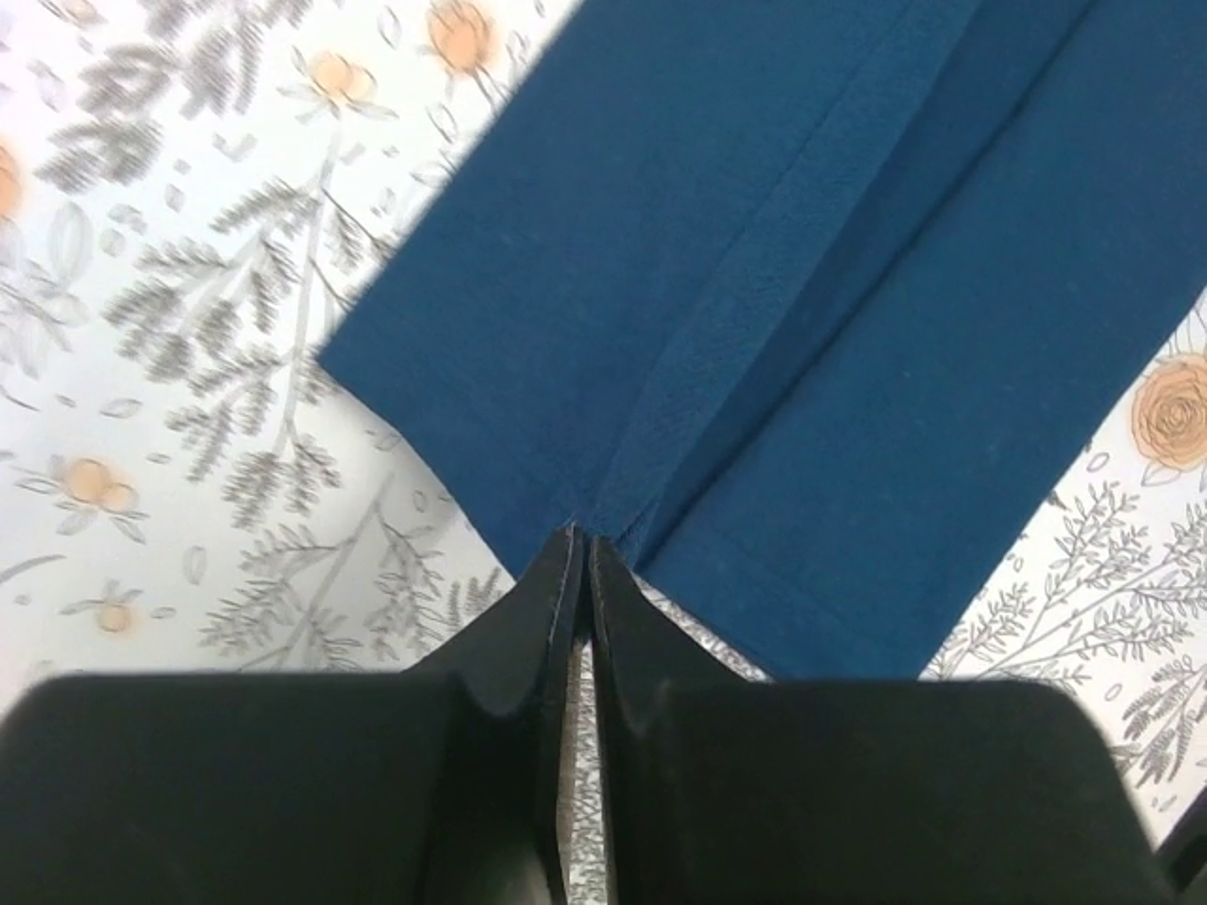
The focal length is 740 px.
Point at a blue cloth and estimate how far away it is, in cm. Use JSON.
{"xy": [785, 287], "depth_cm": 23.2}
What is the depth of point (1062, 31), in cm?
23.5
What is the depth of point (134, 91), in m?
0.203
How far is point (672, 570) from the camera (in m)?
0.238
